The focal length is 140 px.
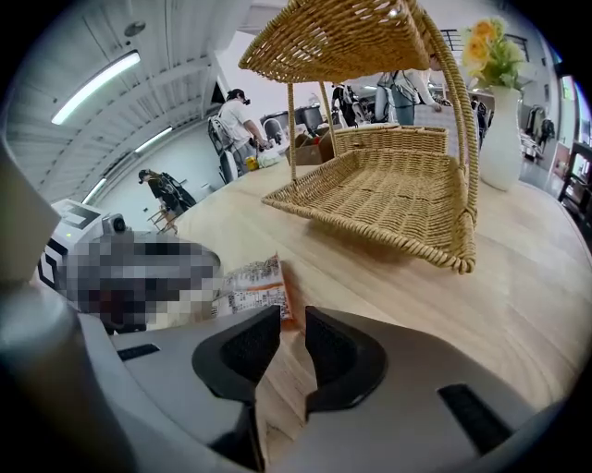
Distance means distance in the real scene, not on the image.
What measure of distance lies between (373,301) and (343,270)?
0.139 feet

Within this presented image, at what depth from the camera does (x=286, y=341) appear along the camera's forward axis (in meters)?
0.10

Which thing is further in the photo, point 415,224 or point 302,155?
point 302,155

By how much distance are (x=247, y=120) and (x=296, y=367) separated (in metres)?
1.83

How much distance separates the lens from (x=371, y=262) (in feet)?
0.43

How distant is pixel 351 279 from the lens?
0.12 metres

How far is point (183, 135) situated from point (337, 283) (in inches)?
214.78

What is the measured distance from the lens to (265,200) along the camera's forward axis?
18.5 centimetres

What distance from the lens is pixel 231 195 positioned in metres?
0.53

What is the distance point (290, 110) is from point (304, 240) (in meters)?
0.18

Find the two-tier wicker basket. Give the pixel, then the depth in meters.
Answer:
(389, 200), 0.162 meters

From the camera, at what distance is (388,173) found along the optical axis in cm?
21.8

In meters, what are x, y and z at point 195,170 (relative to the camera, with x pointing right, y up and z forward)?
(-3.150, 2.185, 3.732)

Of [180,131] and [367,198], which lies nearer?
[367,198]

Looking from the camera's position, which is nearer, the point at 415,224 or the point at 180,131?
the point at 415,224

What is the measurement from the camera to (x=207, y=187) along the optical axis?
13.708ft

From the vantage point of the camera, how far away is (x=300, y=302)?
125mm

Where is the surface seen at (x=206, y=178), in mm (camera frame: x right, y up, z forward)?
(-2887, 1981, 4046)
